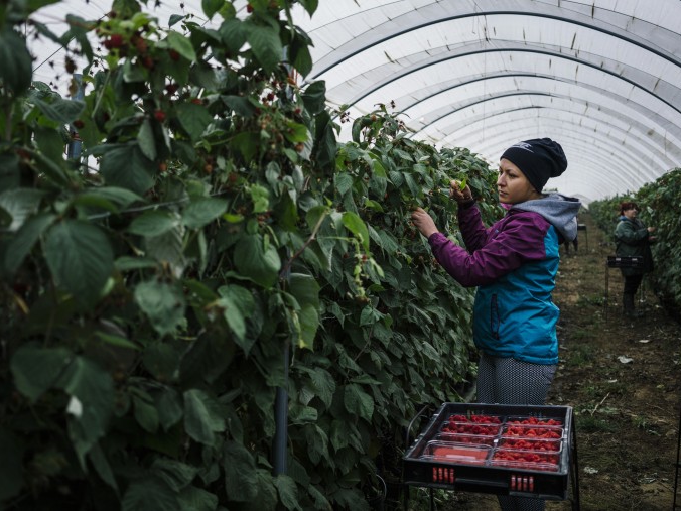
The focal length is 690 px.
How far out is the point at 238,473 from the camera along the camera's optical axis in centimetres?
173

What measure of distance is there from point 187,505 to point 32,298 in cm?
59

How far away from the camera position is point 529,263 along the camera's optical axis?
116 inches

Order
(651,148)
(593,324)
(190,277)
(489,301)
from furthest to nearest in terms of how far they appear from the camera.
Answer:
(651,148), (593,324), (489,301), (190,277)

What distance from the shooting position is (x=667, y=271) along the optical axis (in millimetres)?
10038

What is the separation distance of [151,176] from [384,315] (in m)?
1.53

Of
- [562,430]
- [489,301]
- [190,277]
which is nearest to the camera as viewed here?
[190,277]

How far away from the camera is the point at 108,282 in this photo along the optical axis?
114 cm

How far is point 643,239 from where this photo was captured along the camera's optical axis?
10.4 meters

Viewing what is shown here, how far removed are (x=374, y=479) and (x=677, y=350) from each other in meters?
6.36

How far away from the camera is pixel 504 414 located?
9.21 ft

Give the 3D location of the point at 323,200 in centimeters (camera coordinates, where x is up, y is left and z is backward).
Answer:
(19, 6, -234)

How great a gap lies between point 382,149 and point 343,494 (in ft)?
4.96

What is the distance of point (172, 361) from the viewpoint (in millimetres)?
1324

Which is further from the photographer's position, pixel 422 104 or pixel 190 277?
pixel 422 104

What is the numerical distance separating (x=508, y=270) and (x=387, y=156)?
2.53 feet

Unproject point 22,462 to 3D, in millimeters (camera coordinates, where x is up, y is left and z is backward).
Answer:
(-346, 532, -1160)

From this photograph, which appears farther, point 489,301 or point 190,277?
point 489,301

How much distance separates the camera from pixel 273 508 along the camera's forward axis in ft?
6.28

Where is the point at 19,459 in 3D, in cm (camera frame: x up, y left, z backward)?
(-33, 51, -111)

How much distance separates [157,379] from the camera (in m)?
1.35

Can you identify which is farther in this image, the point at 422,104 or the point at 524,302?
the point at 422,104

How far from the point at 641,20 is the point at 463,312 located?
5922mm
